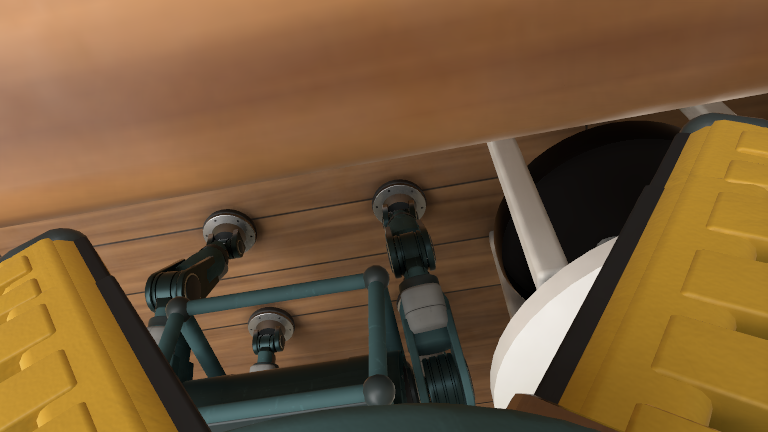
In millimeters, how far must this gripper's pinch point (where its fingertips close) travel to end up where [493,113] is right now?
44

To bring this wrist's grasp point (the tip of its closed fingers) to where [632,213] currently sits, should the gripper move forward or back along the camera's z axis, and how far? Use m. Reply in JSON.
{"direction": "back", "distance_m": 0.030}

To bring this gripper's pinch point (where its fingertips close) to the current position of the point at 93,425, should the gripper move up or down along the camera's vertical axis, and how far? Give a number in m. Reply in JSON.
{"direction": "down", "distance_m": 0.021}

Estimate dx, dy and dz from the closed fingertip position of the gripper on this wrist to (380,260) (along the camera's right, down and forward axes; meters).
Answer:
(-0.006, 0.083, 1.022)

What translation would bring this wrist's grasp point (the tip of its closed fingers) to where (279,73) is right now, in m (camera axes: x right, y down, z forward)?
(-0.023, -0.036, 0.012)

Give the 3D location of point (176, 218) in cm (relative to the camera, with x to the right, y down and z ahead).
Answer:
(-38.0, 0.5, 106.7)

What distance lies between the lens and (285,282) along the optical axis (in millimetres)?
1168

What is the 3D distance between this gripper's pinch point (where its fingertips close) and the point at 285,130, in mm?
39

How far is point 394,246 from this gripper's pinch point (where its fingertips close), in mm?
684

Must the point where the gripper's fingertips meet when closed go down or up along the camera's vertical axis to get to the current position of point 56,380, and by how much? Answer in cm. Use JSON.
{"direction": "down", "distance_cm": 1.8}

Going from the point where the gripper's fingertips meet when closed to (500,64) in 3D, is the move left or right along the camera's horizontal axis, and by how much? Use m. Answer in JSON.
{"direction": "right", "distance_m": 0.026}

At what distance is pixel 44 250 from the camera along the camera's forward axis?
106mm

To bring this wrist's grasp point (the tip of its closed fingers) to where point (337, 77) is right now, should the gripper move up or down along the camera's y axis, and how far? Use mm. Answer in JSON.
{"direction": "up", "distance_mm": 35}

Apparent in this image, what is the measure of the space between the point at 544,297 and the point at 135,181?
487 millimetres

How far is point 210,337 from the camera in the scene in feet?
4.13

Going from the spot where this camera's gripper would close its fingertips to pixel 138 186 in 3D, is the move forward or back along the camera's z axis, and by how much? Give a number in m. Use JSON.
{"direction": "forward", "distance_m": 0.031}

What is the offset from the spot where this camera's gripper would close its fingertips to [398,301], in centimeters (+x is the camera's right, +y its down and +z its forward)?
(3.0, 16.9, 106.4)

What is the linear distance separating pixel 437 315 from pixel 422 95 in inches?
24.77

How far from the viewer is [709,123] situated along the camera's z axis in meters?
0.10

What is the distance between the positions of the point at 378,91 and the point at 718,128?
2.71 inches
